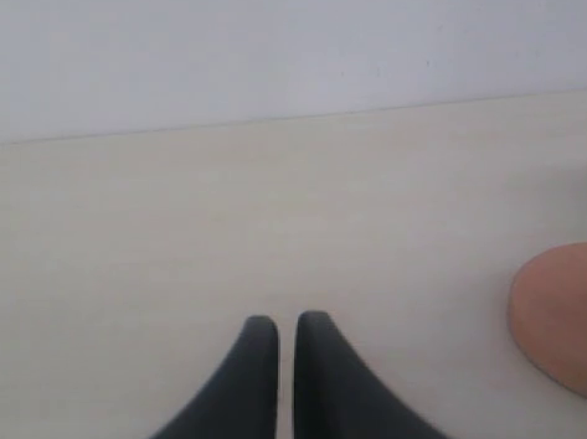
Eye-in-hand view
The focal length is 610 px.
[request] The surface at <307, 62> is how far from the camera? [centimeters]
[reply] approximately 63.6 cm
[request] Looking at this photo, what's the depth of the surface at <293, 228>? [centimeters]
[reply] approximately 48.1 cm
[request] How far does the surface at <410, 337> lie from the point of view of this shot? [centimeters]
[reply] approximately 36.8 cm
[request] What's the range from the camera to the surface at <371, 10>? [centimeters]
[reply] approximately 60.8 cm
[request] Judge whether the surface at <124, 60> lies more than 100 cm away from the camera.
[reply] no
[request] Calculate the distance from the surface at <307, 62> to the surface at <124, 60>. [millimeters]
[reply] approximately 188 mm
